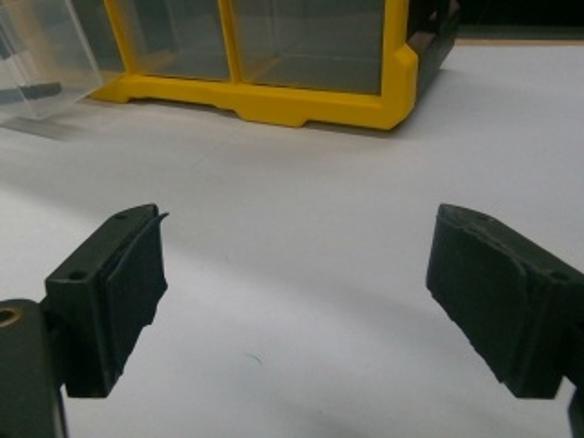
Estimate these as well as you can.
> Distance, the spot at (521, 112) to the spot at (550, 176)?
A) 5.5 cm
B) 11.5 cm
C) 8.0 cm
C
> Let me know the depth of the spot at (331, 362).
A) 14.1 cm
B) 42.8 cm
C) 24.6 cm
A
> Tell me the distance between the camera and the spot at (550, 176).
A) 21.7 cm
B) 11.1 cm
A
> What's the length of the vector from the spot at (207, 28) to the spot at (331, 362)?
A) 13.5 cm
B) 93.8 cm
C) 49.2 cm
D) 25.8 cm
D
